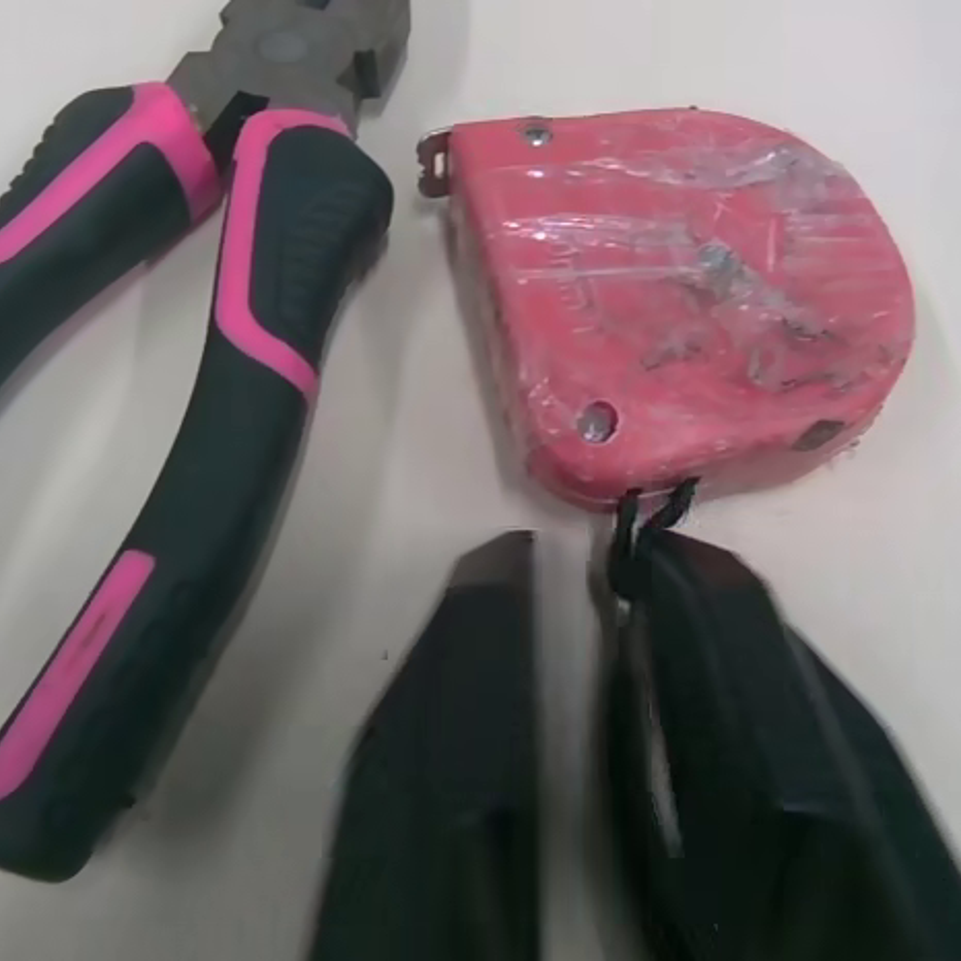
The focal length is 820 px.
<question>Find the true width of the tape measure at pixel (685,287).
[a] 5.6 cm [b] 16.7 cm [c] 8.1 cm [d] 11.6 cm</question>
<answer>[a] 5.6 cm</answer>
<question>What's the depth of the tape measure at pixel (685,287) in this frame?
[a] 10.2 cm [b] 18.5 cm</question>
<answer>[a] 10.2 cm</answer>
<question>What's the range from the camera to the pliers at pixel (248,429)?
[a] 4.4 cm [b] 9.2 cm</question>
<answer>[b] 9.2 cm</answer>
